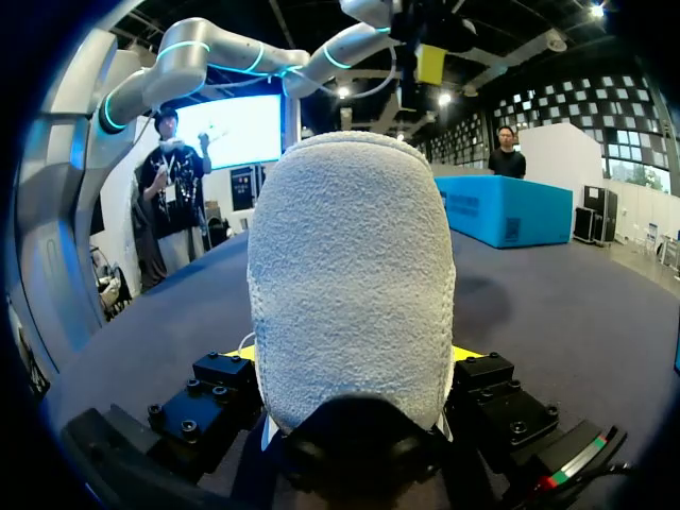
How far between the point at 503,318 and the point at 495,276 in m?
0.105

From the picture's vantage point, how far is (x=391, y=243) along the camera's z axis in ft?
0.188

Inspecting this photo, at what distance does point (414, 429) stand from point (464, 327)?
0.151 meters

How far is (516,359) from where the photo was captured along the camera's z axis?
0.121 metres

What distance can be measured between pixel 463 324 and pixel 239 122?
6.766 feet

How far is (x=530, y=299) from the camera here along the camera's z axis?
0.194m

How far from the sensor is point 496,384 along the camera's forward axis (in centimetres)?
6.2

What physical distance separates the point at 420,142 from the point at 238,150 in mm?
6511

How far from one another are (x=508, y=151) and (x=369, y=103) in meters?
5.473

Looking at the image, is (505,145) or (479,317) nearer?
(479,317)

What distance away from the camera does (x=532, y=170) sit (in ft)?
12.712

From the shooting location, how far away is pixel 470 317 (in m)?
0.184

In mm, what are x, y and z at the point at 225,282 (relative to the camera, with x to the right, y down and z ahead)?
(-191, 31, 291)

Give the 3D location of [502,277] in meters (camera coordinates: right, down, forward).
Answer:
(0.199, 0.023, 0.255)

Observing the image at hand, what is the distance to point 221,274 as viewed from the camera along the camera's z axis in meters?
0.321

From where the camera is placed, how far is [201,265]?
375 millimetres

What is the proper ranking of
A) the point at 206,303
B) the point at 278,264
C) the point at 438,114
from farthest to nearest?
the point at 438,114 > the point at 206,303 > the point at 278,264

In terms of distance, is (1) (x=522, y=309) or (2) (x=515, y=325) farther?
(1) (x=522, y=309)

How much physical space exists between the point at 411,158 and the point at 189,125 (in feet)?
7.254

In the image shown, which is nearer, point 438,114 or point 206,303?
point 206,303

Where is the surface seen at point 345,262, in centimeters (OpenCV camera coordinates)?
(-0.2, 0.0, 5.7)

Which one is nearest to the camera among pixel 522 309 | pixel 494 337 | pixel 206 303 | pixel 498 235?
pixel 494 337

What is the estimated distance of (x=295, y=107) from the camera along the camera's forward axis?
5.208 m
